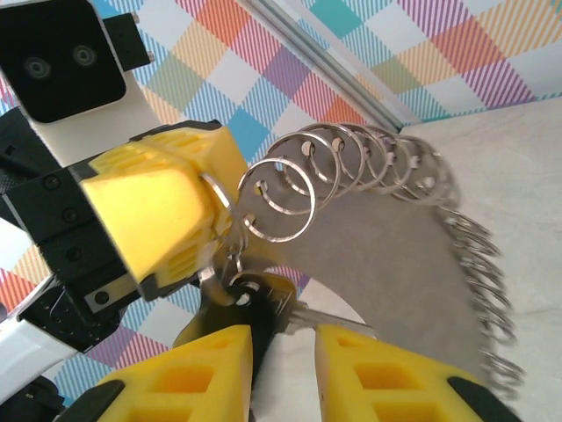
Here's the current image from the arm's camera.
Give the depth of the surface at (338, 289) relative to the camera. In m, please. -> 0.102 m
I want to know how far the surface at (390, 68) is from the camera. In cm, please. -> 70.1 cm
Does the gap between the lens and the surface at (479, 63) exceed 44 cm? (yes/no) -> yes
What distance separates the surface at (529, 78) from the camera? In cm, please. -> 53.1 cm
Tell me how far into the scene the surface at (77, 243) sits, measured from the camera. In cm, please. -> 14.5 cm
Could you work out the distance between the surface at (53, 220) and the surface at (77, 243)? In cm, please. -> 1.3 cm
